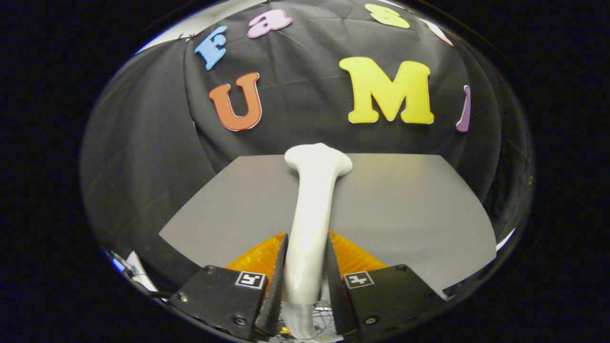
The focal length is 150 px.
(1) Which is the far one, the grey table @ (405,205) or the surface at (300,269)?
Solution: The grey table @ (405,205).
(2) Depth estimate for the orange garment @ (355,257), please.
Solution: 9.4 centimeters.
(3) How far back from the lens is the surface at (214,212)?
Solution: 19.3 centimeters.
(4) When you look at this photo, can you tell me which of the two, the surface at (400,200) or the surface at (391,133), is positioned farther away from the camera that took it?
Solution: The surface at (391,133).
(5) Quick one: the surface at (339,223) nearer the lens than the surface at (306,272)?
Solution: No.
